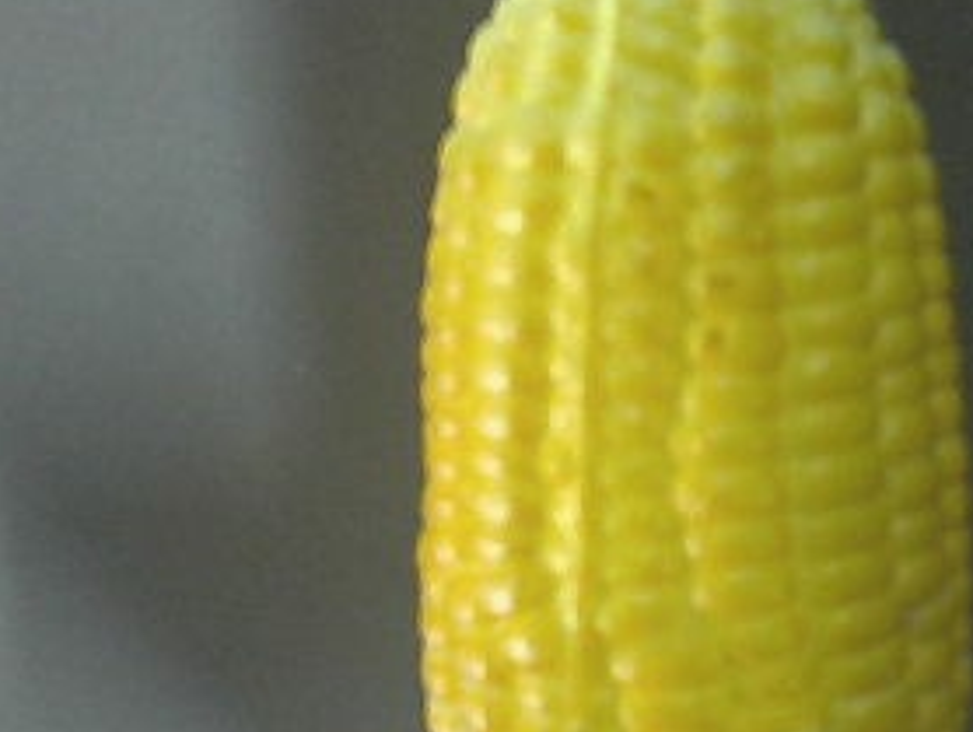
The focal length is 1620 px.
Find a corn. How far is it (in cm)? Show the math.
Location: (694, 555)
Endpoints: (425, 409), (960, 409)
Span in the image = 960 − 425 = 535 px
True span ≈ 4.1 cm
Depth = focal length × true span ÷ span in the image = 1620 × 4.1 ÷ 535 = 12.4 cm
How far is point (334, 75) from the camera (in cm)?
15.3
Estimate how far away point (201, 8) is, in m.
0.151
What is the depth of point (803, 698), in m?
0.117
